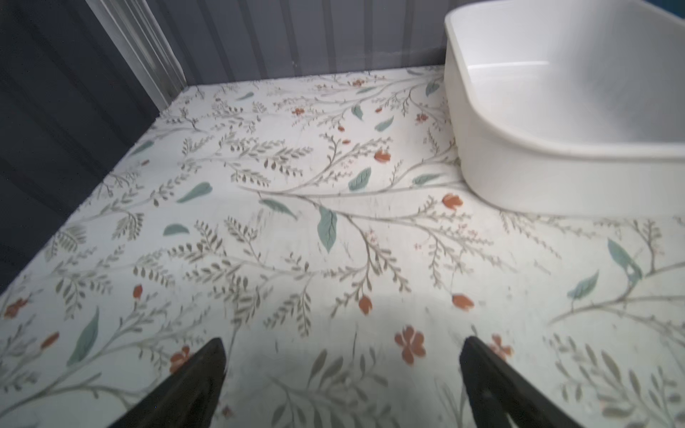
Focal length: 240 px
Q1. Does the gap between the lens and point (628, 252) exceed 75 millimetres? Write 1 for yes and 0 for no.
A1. 1

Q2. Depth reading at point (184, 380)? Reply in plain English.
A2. About 72 millimetres from the camera.

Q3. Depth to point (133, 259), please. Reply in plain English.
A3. Depth: 181 millimetres.

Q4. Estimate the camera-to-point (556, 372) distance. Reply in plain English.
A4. Looks like 118 millimetres.

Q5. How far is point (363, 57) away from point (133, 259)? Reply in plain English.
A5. 372 millimetres or so.

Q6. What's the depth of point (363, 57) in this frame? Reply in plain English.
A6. Its depth is about 371 millimetres.

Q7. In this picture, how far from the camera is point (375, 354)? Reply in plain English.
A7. It's about 130 millimetres away.

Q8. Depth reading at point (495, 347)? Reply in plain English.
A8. Roughly 126 millimetres.

